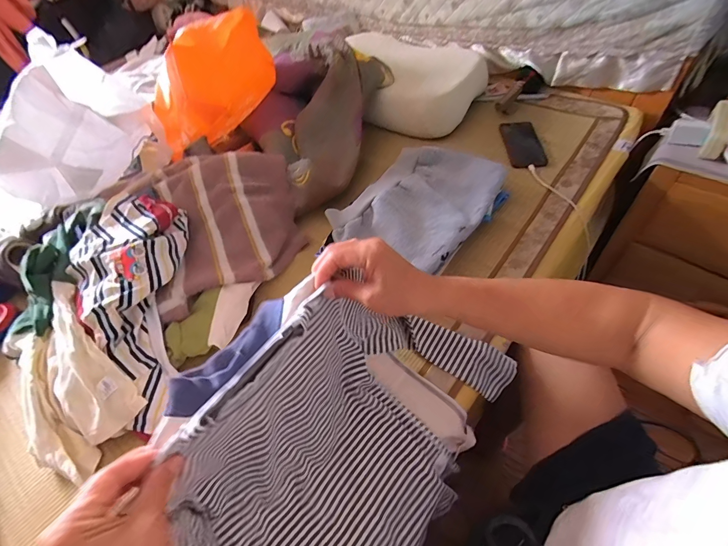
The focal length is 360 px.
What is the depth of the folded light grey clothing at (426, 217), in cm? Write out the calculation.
Endpoints: (331, 237), (506, 171)
Real span: about 36.2 cm
Span in pixels = sqrt((506 - 331)^2 + (237 - 171)^2) = 187 px
Depth = focal length * real span / span in pixels = 360 * 36.2 / 187 = 69.7 cm
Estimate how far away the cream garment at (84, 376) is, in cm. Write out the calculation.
Endpoints: (54, 282), (79, 484)
Real span: about 28.7 cm
Span in pixels = sqrt((79 - 54)^2 + (484 - 282)^2) = 204 px
Depth = focal length * real span / span in pixels = 360 * 28.7 / 204 = 50.6 cm
